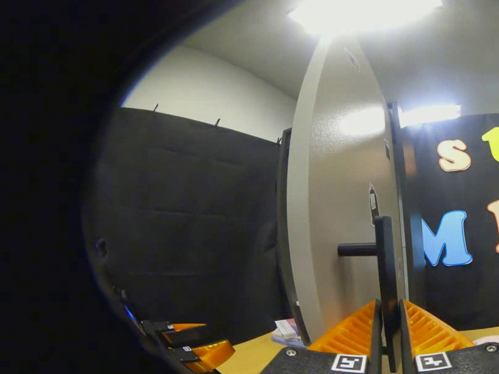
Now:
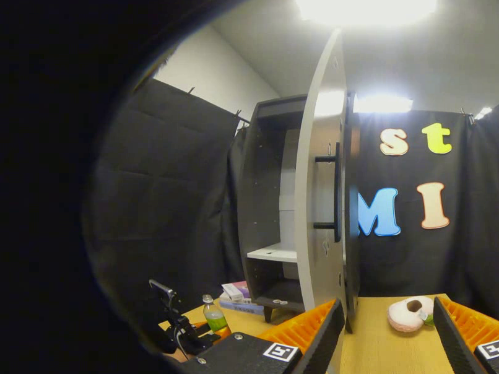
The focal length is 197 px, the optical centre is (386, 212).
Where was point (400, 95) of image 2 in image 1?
[445, 101]
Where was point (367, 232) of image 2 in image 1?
[434, 263]
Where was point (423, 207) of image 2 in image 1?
[496, 228]
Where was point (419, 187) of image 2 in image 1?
[490, 206]
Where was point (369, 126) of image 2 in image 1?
[422, 140]
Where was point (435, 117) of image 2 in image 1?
[492, 121]
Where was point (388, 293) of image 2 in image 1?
[458, 325]
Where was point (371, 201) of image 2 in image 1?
[436, 228]
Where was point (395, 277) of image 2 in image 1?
[466, 310]
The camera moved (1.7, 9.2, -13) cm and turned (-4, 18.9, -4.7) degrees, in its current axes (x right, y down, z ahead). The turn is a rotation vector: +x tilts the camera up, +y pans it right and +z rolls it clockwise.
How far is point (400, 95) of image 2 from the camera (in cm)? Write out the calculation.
Same point in image 1: (445, 101)
Lens distortion: too large to triangulate
Estimated depth ≈ 238.2 cm
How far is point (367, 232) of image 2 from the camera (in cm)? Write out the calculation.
Same point in image 1: (434, 263)
Lens distortion: too large to triangulate
Estimated depth ≈ 108.4 cm
